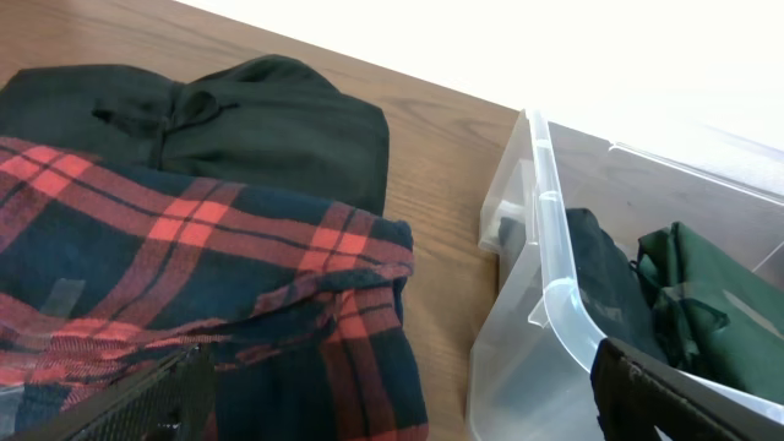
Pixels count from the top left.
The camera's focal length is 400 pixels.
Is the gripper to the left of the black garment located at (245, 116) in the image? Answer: no
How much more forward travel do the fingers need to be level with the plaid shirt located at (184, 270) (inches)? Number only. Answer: 4.0
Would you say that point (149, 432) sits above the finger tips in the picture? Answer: no
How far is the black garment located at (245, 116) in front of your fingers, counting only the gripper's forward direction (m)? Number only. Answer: 0.247
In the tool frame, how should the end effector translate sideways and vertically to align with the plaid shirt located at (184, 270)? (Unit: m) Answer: 0.109 left, then 0.041 down
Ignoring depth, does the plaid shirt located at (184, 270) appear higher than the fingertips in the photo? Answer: yes
